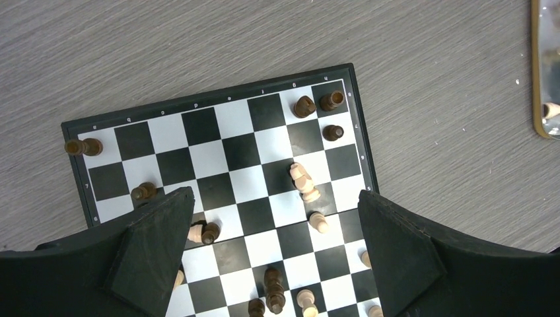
[request] You're trying to reach the dark brown pawn at <88, 146>. Move left or right?
[reply] left
[request] sideways offset the board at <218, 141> vs gripper
Report lengths in cm.
[reply] left: 5.4cm
[request] How much more must the gripper move forward for its fingers to be level with the board, in cm?
[reply] about 10.6cm
[request] How far ahead, along the approach direction, is the dark brown pawn at <88, 146> from the gripper fingers, in cm?
[reply] about 8.5cm
